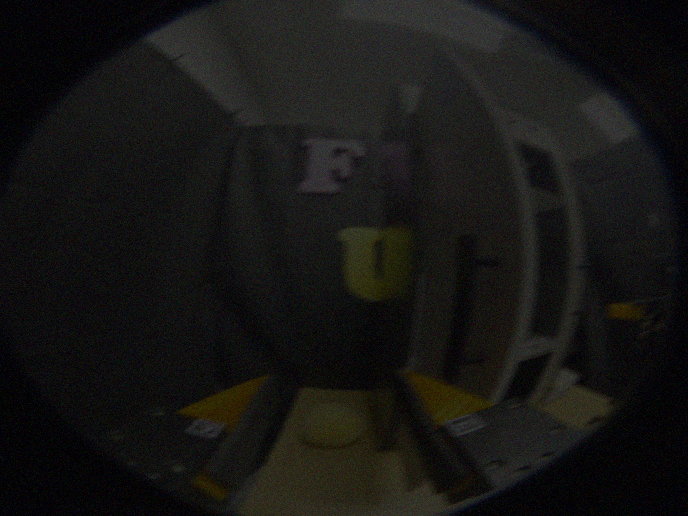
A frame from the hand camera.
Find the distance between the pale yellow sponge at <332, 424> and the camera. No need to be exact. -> Somewhere near 48 centimetres.
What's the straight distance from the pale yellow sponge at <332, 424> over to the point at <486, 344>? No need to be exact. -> 56 centimetres or so.
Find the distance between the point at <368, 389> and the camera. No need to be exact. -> Its depth is about 79 centimetres.
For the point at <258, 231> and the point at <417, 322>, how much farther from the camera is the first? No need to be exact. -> My estimate is 41 centimetres.
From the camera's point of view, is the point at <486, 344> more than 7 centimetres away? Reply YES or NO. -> YES.
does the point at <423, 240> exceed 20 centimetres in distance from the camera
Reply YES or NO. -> YES.
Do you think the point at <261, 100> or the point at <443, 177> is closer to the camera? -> Pretty sure it's the point at <443, 177>.
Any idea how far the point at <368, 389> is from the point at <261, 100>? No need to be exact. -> My estimate is 260 centimetres.
